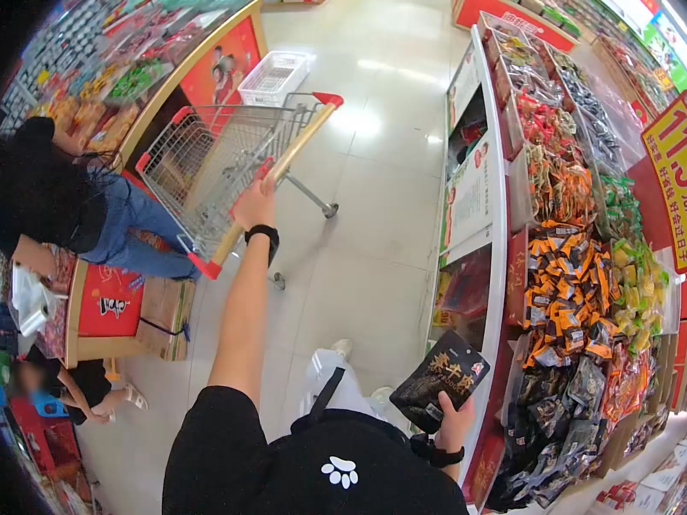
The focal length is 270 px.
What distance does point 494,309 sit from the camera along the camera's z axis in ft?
2.196

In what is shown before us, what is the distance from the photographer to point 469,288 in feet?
4.043

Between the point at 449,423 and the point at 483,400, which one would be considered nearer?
the point at 449,423

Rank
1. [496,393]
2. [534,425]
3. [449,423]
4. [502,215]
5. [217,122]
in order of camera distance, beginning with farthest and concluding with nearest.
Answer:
[217,122], [502,215], [496,393], [534,425], [449,423]

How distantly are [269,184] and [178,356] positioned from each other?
45.23 inches

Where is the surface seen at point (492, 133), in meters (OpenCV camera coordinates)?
(0.574, -0.496, 0.839)

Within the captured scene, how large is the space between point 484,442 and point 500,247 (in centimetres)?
60.9

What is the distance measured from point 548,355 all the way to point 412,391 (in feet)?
1.187

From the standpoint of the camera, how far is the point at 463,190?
111.0cm

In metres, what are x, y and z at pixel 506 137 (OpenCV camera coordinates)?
(0.569, -0.437, 0.740)

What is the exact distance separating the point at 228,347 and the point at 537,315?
673 millimetres

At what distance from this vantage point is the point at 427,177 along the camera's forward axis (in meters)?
1.501

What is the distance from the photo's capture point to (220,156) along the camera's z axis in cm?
133.1

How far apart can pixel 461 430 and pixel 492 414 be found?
1.271 feet

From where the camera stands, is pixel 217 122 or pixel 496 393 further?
pixel 217 122

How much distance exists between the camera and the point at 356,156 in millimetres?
1485

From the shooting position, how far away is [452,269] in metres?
1.306

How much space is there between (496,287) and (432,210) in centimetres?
87.8

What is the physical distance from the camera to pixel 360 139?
1499 mm

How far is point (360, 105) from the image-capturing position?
1.526m

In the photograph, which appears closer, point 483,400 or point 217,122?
point 483,400

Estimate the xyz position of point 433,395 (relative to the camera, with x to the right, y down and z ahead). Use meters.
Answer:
(0.153, 0.241, 0.396)

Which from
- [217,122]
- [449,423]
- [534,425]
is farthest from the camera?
[217,122]
